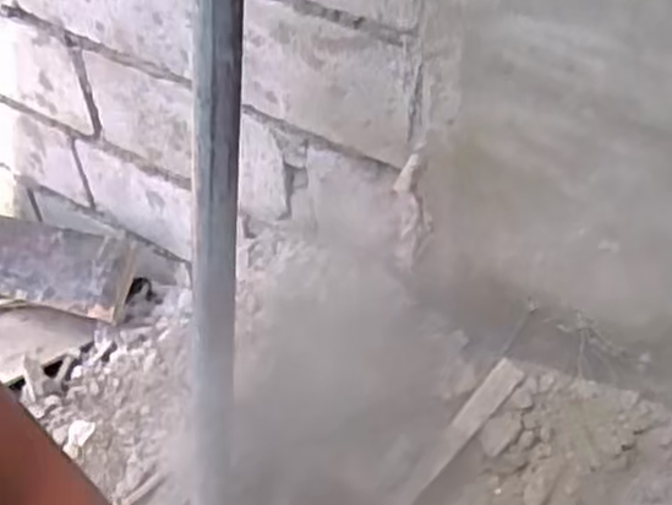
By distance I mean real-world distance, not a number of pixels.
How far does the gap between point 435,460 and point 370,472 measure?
100mm

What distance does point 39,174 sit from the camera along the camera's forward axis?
5.491 feet

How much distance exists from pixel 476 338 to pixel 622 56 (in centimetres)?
51.3

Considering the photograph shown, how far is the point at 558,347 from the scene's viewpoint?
44.55 inches

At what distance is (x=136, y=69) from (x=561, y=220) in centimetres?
67.8

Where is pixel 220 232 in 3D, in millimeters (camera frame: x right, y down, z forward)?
(-121, -21, 900)

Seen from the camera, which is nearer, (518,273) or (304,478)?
(518,273)

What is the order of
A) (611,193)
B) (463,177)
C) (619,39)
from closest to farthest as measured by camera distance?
(619,39), (611,193), (463,177)

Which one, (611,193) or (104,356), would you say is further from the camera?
(104,356)

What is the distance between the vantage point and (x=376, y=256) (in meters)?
1.27

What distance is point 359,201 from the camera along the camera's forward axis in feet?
4.00

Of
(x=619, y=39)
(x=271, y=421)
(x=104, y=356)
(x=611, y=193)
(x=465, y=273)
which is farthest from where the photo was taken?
(x=104, y=356)

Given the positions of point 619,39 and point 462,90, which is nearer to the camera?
point 619,39

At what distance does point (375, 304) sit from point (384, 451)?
0.22 metres

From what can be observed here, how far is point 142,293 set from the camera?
5.318 feet

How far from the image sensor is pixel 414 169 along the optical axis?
3.580 ft

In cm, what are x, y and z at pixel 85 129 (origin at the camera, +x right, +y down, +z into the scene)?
(-42.9, -21.1, 147.1)

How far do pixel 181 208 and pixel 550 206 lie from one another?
697 millimetres

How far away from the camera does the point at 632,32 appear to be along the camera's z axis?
0.78 meters

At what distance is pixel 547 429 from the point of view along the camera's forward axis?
3.741 ft

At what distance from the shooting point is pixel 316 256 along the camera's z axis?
1.33m

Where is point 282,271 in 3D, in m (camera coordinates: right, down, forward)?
(-0.085, 0.030, 1.350)

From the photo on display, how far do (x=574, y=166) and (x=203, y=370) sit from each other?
485mm
